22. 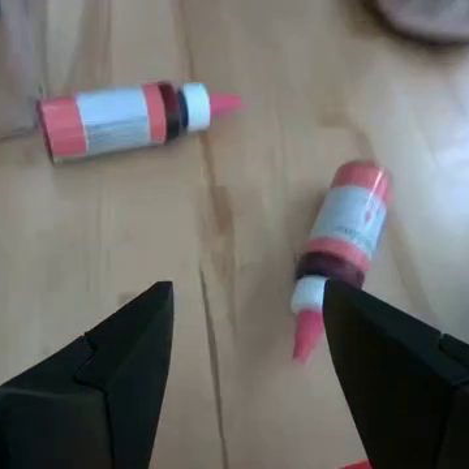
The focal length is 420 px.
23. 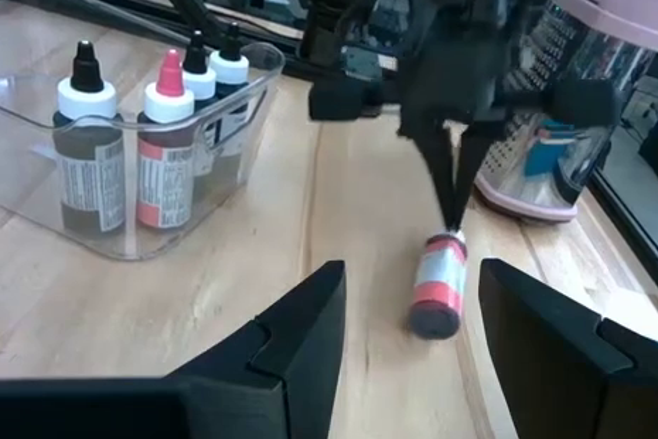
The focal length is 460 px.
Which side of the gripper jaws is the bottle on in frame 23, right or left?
Left.
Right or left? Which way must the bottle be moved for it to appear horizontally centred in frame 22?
Left.
